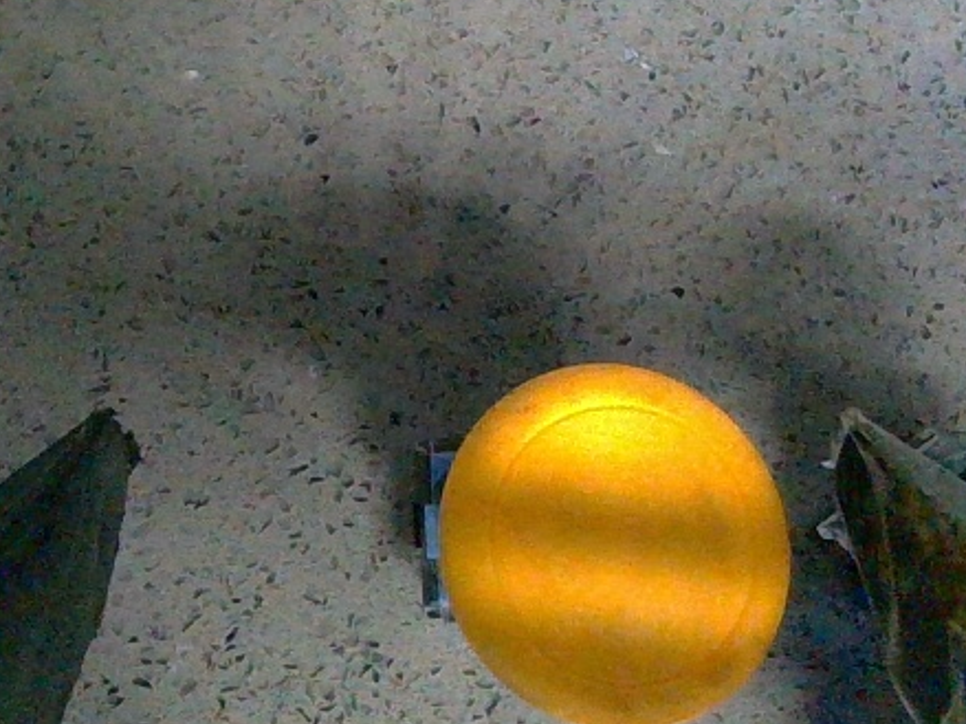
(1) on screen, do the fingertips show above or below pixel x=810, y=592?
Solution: above
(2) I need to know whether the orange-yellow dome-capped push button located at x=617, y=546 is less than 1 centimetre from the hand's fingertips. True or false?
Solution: false
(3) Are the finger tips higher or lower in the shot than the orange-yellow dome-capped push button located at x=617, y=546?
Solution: higher
